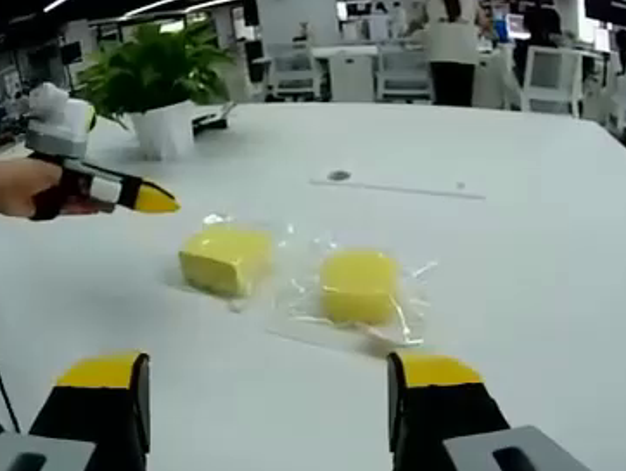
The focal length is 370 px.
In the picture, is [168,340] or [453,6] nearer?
[168,340]

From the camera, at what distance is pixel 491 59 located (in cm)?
246.6

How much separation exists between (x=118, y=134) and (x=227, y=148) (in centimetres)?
60.3

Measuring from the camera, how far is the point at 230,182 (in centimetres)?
66.4

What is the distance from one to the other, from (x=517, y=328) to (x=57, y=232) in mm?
700

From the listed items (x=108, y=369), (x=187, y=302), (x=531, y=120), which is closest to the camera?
(x=108, y=369)

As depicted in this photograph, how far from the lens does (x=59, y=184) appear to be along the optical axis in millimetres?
306

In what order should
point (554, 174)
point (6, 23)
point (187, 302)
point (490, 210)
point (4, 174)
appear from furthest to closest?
point (6, 23) > point (554, 174) > point (490, 210) > point (187, 302) > point (4, 174)

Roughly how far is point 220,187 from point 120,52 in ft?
1.326

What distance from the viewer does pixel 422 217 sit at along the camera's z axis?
50.1cm

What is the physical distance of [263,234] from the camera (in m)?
0.424

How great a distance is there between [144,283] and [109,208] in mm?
106

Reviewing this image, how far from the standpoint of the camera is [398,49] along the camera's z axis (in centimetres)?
283.3

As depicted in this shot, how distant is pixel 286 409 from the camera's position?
0.880 feet

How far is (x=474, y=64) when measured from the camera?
242.4 centimetres

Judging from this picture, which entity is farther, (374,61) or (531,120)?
(374,61)

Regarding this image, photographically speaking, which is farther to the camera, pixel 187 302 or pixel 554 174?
pixel 554 174

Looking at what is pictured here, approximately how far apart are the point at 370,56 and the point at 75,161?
10.139 ft

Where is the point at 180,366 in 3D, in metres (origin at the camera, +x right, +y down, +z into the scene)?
(-0.118, 0.123, 0.307)

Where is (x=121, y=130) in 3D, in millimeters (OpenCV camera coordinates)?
(-706, -382, 1185)

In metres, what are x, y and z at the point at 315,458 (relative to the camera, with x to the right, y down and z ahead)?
(0.007, 0.161, 0.229)

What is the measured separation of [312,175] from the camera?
65.5 cm

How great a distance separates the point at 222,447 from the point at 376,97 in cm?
318.0
